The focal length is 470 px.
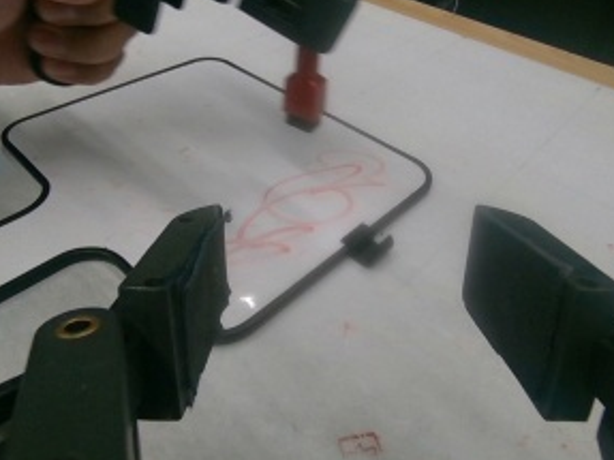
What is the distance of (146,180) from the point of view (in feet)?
0.79

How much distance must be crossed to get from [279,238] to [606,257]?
0.523 feet

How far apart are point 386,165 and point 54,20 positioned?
172 mm

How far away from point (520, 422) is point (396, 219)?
4.24 inches

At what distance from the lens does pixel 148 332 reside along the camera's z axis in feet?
0.24

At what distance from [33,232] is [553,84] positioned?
1.194 feet

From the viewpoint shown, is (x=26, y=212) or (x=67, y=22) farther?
(x=26, y=212)

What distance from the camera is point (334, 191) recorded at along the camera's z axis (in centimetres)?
24.3

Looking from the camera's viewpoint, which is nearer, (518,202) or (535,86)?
(518,202)

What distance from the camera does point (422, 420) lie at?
162 mm

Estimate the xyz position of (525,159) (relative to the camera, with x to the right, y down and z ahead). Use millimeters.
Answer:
(133, -43, 281)

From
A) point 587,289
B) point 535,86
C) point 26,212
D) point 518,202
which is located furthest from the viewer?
point 535,86

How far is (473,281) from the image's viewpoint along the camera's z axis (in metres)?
0.10

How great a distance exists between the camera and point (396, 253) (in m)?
0.22

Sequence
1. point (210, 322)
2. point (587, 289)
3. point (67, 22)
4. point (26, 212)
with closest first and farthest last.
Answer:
point (587, 289) → point (210, 322) → point (67, 22) → point (26, 212)

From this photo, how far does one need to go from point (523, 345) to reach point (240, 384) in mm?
110

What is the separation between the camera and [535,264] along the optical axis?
80mm

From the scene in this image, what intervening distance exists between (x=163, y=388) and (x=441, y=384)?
12.6 centimetres

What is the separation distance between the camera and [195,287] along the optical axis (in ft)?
0.26

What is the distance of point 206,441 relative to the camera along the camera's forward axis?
153 mm

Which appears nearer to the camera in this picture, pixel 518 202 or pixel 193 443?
pixel 193 443

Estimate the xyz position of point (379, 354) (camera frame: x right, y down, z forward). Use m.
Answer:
(0.028, 0.048, 0.180)

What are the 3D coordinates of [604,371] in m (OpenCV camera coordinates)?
(0.046, 0.022, 0.072)
